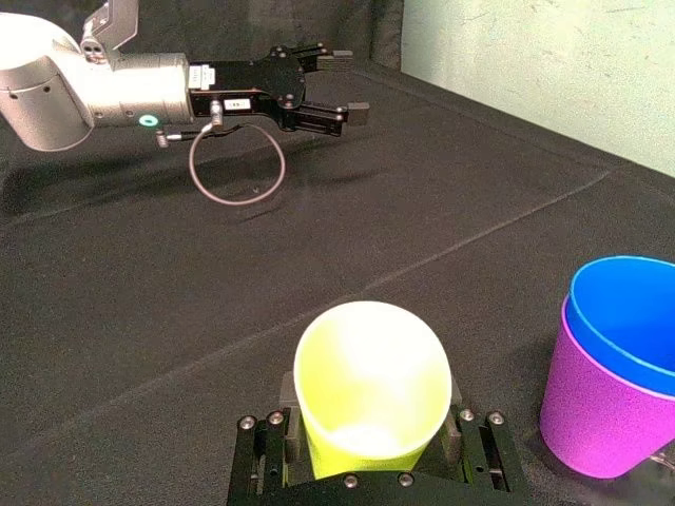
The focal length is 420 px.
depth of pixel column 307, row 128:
0.354 meters
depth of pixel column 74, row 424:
0.236 meters
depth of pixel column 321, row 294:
0.307 meters
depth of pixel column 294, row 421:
0.157 meters
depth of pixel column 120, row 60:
0.322 meters
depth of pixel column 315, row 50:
0.390 meters
